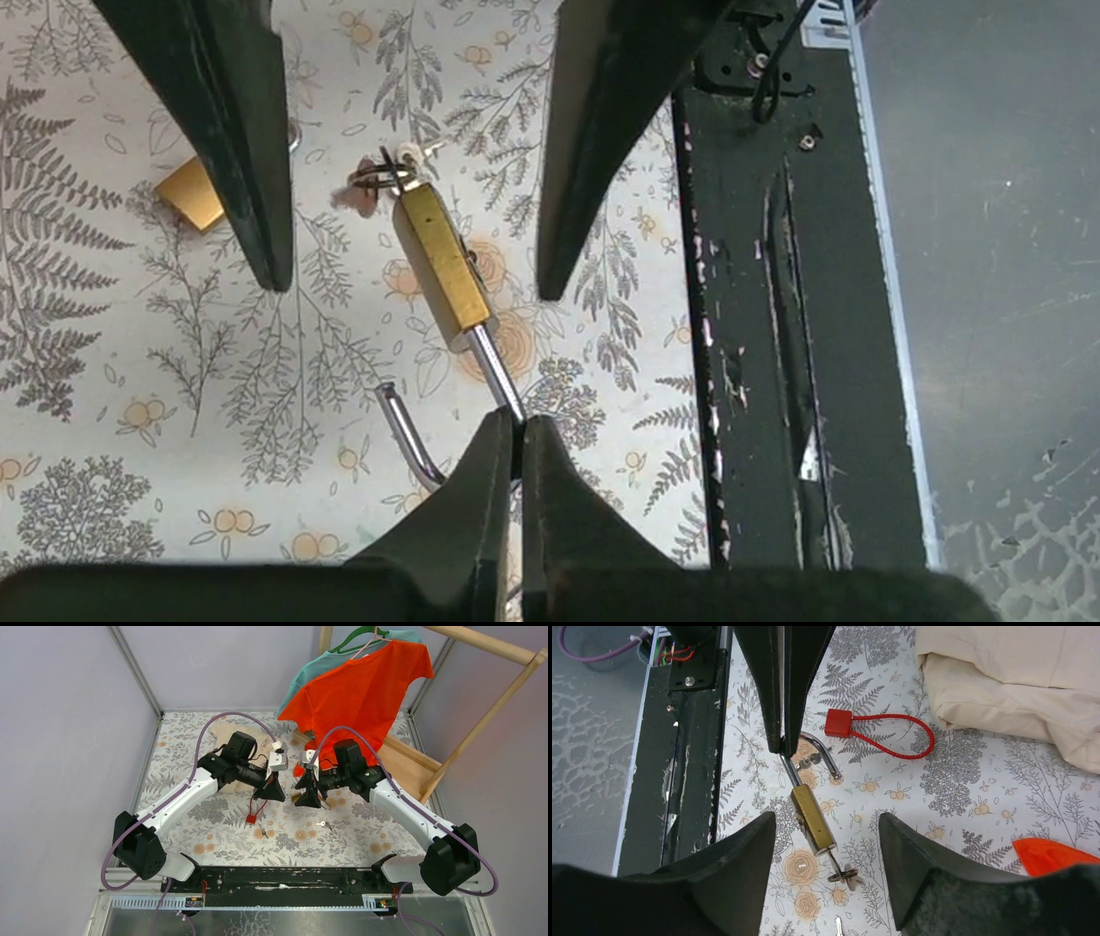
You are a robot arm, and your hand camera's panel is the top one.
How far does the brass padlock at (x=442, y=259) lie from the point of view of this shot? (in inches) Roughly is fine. ~6in
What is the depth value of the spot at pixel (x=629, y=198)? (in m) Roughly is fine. ~0.40m
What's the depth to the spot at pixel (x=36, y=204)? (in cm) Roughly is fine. ~32cm
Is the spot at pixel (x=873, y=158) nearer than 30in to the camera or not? yes
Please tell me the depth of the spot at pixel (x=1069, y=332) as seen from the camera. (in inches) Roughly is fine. ~18in
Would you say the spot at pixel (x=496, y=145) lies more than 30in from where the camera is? no
